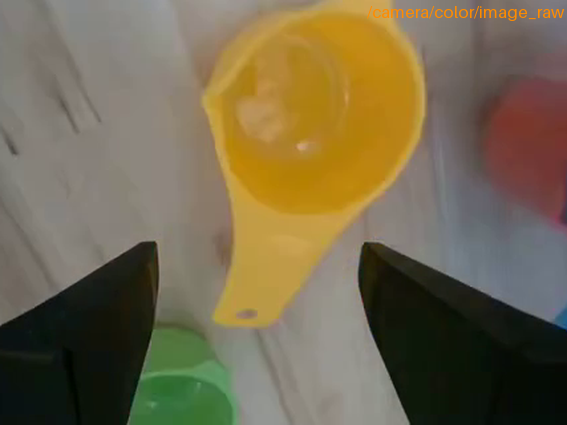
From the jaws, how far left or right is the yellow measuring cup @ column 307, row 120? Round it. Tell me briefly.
I'd say 0.03 m right.

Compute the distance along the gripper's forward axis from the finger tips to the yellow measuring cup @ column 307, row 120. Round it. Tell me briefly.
0.09 m in the pointing direction.

